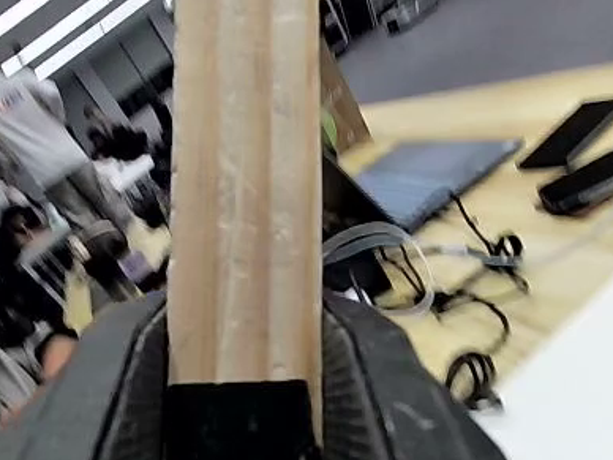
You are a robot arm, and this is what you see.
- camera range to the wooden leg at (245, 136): 94 mm
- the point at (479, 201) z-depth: 790 mm
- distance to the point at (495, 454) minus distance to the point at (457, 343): -495 mm
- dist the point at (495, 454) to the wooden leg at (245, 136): 67 mm
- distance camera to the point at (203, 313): 83 mm
